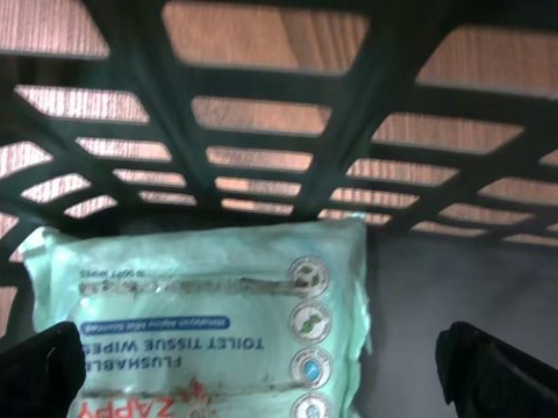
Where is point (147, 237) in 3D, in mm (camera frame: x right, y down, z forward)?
(-45, 10, 127)

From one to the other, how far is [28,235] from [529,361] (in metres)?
0.15

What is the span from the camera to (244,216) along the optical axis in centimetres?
14.6

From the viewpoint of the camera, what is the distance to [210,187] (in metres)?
0.12

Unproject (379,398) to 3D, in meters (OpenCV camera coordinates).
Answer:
(0.041, 0.077, 0.153)

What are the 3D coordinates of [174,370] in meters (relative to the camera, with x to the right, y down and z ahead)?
(-0.034, 0.053, 0.122)

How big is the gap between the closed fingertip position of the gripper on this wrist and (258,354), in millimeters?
34

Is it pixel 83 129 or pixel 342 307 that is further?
pixel 342 307

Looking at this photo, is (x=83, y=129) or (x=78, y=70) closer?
(x=78, y=70)

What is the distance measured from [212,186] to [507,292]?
13.2 centimetres

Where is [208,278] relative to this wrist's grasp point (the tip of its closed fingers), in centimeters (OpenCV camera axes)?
(-1.9, -1.1, 3.1)

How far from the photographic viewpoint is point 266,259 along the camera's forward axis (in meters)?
0.13

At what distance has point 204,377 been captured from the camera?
123 millimetres

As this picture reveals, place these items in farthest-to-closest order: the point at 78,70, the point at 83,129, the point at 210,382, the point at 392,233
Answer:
the point at 392,233, the point at 210,382, the point at 83,129, the point at 78,70

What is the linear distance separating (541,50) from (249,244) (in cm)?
17.7

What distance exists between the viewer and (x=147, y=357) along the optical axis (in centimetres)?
12.2

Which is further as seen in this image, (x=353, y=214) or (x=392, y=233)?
(x=392, y=233)

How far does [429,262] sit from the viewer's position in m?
0.16

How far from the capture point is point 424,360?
0.511 ft

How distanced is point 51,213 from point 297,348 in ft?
0.31

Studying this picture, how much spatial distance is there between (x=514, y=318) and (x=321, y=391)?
92mm

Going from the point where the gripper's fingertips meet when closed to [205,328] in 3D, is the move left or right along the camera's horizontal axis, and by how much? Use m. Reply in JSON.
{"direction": "left", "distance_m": 0.020}

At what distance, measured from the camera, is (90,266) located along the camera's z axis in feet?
0.41

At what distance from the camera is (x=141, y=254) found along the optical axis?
4.92 inches

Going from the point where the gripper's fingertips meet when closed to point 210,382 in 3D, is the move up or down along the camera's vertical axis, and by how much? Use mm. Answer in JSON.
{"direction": "down", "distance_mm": 24}

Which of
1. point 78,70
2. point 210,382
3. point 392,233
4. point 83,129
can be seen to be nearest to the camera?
point 78,70

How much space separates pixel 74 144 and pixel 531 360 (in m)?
0.11
